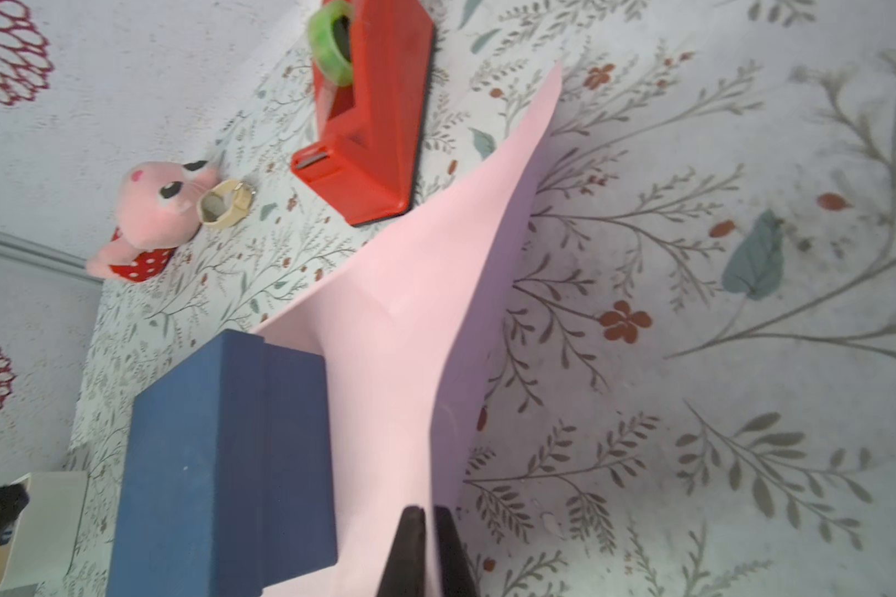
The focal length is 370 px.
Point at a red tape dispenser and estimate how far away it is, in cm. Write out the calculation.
Location: (370, 32)
Endpoints: (316, 102), (422, 114)
Size in the image = √((422 − 316)² + (114 − 102)²) = 107 px
Physical size ≈ 7.3 cm
Distance from the camera = focal length × physical size ÷ size in the image = 370 × 7.3 ÷ 107 = 25.2 cm
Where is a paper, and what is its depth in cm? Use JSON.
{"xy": [399, 320], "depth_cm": 23.7}
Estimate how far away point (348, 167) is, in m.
0.222
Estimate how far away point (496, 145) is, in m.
0.227
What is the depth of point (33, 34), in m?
0.447
